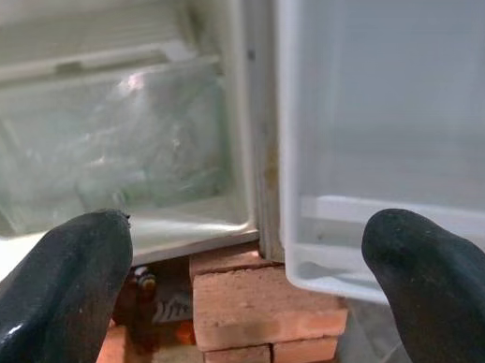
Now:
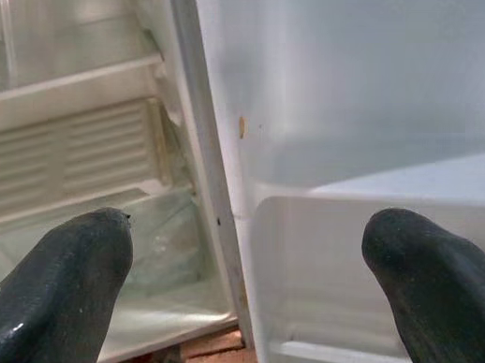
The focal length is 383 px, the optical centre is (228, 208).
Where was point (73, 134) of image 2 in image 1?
[95, 19]
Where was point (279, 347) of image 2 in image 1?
[311, 206]
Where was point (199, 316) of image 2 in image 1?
[214, 226]
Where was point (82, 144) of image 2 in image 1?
[104, 24]
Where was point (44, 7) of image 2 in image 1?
out of view
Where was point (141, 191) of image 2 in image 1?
[163, 53]
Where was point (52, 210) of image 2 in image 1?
[64, 64]
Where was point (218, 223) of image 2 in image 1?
[250, 57]
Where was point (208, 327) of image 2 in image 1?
[223, 238]
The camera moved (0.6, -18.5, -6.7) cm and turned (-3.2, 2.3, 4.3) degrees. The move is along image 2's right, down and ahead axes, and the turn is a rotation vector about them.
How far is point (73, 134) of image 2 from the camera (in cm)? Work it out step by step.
Same point in image 1: (95, 19)
Lens distortion: small
With the camera's turn undone = (95, 19) rotated by (3.2, -2.3, -4.3) degrees = (58, 0)
Disparity in y = 0 − 134 = -134 px
Pixels from centre = 0 − 208 = -208 px
Depth = (focal length × move down − pixels from centre × move ahead) / disparity = (383 × (-18.5) − (-208) × (-6.7)) / (-134) = (-7085.5 − 1393.6) / (-134) = -8479.1 / (-134) = 63.3 cm
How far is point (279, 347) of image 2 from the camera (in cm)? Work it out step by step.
Same point in image 1: (311, 206)
Lens distortion: small
With the camera's turn undone = (311, 206) rotated by (3.2, -2.3, -4.3) degrees = (294, 179)
Disparity in y = 179 − 347 = -168 px
Pixels from centre = 179 − 208 = -29 px
Depth = (focal length × move down − pixels from centre × move ahead) / disparity = (383 × (-18.5) − (-29) × (-6.7)) / (-168) = (-7085.5 − 194.3) / (-168) = -7279.8 / (-168) = 43.3 cm
